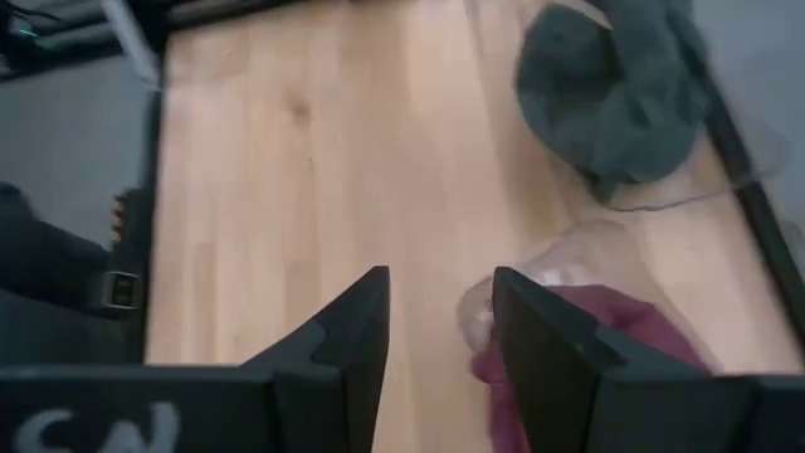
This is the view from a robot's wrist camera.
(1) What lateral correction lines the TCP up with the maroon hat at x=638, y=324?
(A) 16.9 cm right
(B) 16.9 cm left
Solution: (A)
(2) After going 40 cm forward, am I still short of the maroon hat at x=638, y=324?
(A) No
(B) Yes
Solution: (A)
